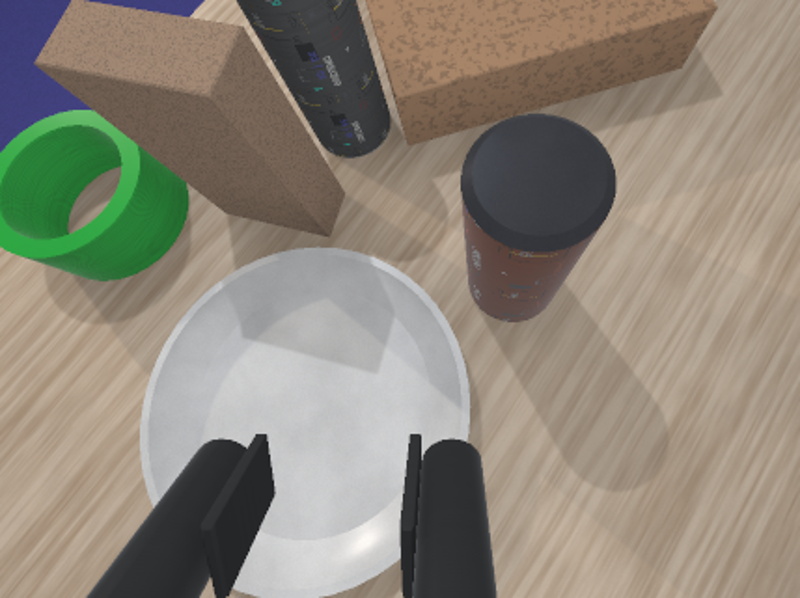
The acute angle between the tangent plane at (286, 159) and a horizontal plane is 90°.
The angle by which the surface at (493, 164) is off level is 0°.
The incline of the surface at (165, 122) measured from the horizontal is 90°.
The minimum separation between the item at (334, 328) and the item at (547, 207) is 0.021 m.
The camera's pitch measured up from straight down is 17°.
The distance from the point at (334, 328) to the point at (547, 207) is 0.171 m.
